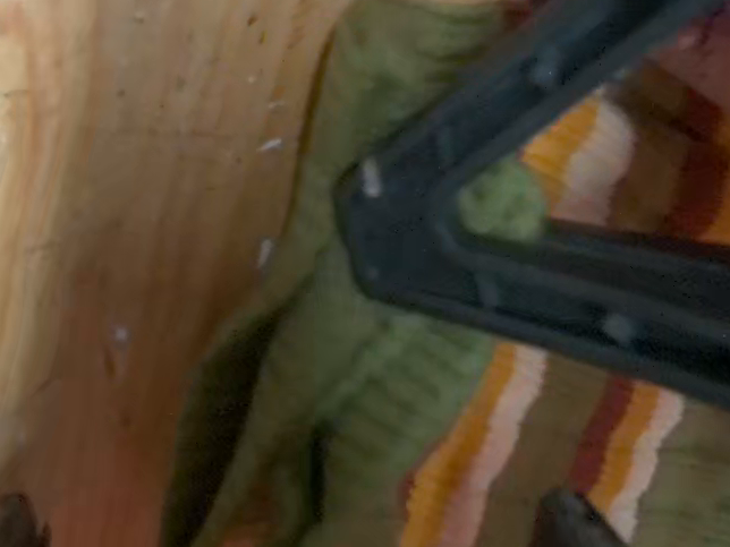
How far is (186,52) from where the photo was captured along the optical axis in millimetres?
92

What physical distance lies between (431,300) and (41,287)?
4.8cm

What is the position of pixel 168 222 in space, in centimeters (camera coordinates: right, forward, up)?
(-2.7, 10.0, 0.7)

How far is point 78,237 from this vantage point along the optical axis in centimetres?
9.5

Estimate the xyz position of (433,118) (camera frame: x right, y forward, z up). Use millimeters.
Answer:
(7, 86, 17)

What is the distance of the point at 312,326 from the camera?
104mm

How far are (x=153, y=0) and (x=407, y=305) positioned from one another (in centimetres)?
4.7

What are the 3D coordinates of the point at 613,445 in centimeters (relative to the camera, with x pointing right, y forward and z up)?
(4.6, 16.0, -2.8)

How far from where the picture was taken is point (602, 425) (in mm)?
155

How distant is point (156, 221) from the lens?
0.327 ft

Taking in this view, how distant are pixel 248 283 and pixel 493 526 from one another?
0.214 feet

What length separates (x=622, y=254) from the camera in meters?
0.089

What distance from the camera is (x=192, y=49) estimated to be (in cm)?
9.2

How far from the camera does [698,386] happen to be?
0.080 metres

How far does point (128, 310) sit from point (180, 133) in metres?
0.024

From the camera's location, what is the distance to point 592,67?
0.246 ft

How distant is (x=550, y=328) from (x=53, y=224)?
0.195 ft
